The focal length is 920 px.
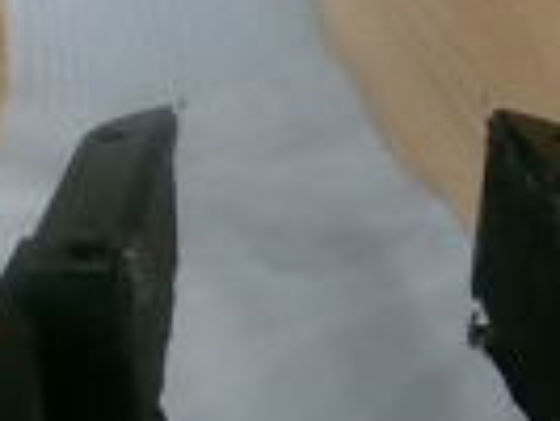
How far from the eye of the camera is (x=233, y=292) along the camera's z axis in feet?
0.676

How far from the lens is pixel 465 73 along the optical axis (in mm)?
219

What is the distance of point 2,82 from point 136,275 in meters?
0.133

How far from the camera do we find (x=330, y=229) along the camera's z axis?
0.691ft

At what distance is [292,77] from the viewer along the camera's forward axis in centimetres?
21.0

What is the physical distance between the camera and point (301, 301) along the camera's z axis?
209 mm

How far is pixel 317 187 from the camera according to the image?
8.28 inches

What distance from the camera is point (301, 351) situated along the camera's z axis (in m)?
0.208

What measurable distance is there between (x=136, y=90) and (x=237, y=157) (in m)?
0.027

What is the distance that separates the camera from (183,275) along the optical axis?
204 millimetres

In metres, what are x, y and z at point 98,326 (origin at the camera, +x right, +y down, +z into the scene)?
(-0.015, 0.009, 0.075)

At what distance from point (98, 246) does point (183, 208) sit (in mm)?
128

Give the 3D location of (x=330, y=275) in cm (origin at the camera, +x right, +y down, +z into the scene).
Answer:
(1.1, 1.5, 21.0)

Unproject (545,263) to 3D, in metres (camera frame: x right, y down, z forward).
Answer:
(0.025, 0.005, 0.089)

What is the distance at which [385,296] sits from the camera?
0.697 feet

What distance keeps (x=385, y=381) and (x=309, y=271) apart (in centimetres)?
3.0
